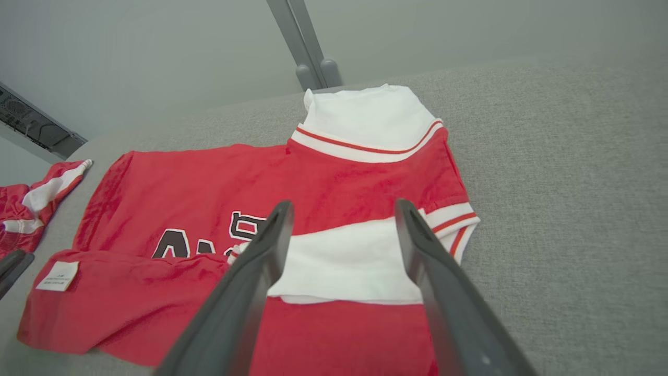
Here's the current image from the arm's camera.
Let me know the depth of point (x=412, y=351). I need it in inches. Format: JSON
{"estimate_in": 5.6}

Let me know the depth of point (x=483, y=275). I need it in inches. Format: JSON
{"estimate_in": 6.4}

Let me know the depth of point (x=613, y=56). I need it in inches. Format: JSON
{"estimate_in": 9.8}

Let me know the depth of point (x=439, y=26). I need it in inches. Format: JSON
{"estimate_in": 20.5}

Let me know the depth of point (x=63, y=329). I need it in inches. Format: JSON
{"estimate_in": 8.5}

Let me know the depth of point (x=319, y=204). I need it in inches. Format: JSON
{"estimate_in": 8.4}

